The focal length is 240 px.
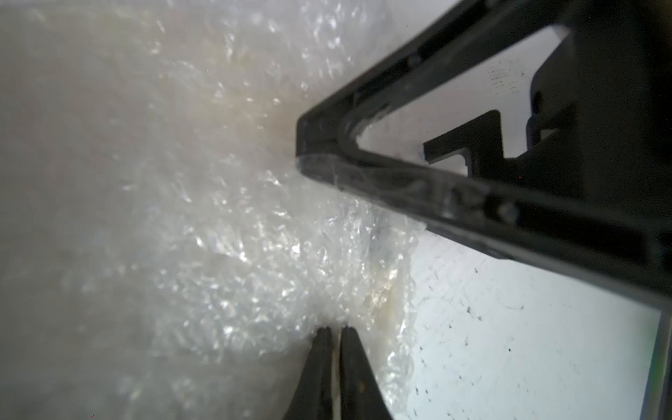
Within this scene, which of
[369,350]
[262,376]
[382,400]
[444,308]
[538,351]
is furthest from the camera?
[538,351]

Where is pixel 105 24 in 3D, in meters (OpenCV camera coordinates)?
(-0.074, -0.055, 0.076)

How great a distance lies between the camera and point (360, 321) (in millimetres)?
110

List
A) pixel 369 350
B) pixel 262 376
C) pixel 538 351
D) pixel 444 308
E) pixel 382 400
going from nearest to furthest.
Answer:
1. pixel 382 400
2. pixel 262 376
3. pixel 369 350
4. pixel 444 308
5. pixel 538 351

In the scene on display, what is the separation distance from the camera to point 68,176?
6.8 cm

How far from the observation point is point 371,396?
0.207ft

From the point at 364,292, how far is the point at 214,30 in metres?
0.118

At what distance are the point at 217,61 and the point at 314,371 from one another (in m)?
0.102

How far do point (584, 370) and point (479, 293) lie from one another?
11.3 centimetres

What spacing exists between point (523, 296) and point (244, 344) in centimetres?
18.2

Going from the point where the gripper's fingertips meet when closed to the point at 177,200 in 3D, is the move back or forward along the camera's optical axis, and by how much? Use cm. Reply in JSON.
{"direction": "back", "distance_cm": 2.1}

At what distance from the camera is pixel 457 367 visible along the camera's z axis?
0.127 meters

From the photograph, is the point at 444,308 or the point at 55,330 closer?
the point at 55,330

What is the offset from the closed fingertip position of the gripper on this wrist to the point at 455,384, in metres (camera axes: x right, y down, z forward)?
(0.064, 0.038, 0.029)

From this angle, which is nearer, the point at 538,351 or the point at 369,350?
the point at 369,350

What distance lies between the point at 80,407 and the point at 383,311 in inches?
4.28

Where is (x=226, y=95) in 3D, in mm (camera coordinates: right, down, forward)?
(-38, -37, 83)

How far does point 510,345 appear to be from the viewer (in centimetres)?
14.7

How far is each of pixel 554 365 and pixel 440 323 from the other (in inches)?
4.14

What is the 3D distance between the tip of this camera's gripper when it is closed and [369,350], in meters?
0.024

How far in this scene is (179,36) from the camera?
82mm

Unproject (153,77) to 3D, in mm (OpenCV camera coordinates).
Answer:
(-60, -40, 77)

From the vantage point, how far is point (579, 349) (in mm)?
175

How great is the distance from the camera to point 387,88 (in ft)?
0.231

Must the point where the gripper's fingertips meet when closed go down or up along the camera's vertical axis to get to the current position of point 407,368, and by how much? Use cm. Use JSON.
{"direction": "down", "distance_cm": 2.4}

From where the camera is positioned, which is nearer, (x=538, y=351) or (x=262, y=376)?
(x=262, y=376)

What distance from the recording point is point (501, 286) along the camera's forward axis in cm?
15.7
